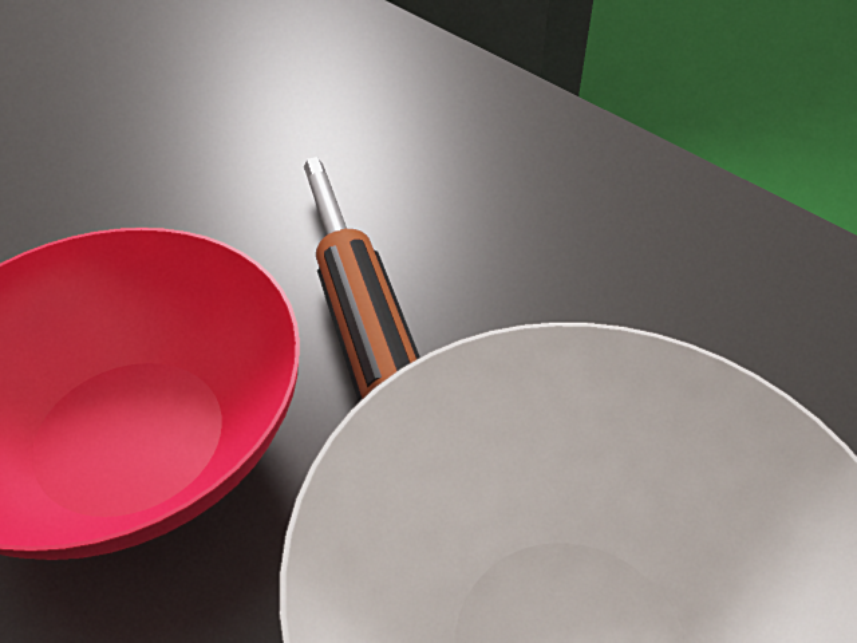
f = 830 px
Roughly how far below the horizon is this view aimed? 48 deg
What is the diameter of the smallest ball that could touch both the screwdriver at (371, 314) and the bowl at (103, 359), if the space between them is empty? 2.2 cm
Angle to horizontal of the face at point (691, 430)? 56 deg
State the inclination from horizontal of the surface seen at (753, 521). 53 deg
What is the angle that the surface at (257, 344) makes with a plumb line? 42 deg
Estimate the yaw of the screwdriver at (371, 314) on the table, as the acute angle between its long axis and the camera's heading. 17 deg
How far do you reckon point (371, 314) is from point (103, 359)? 8.6 cm
